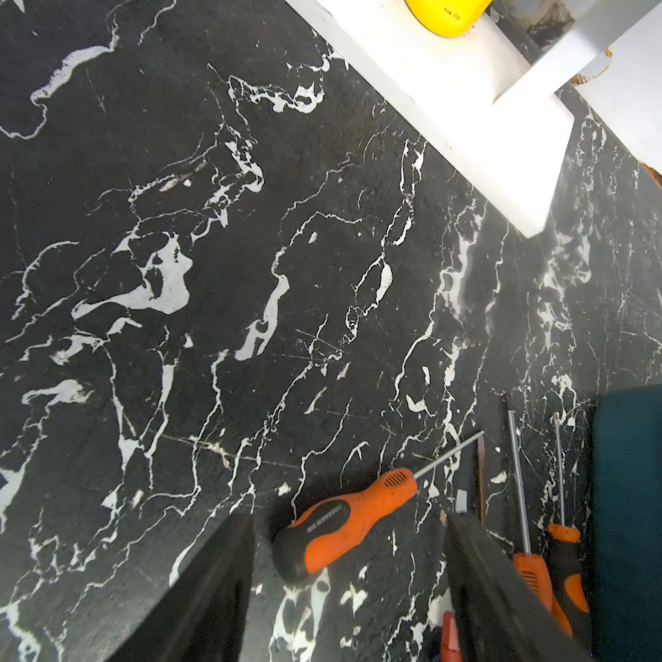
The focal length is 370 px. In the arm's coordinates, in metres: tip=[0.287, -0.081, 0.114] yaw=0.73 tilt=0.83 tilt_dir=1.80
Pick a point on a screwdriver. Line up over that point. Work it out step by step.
Screwdriver: at (333, 527)
Going straight down, the gripper lands at: (254, 477)
Offset right in the image ~ 0.033 m
Offset up in the image ~ -0.022 m
Image right, in the arm's axes = (cos(yaw), sin(yaw)) = (cos(0.73), sin(0.73)) = (0.745, 0.667)
Image up, in the arm's axes = (-sin(yaw), cos(yaw)) = (-0.667, 0.745)
Move = offset right * image right + offset up * image up = 0.033 * (0.745, 0.667) + (-0.022) * (-0.667, 0.745) = (0.039, 0.006) m
Target = tip + move = (0.287, -0.081) + (0.039, 0.006) = (0.326, -0.075) m
Distance to move = sqrt(0.039**2 + 0.006**2) = 0.039 m
Lined up before the move (within 0.02 m)? 0.039 >= 0.02, so no
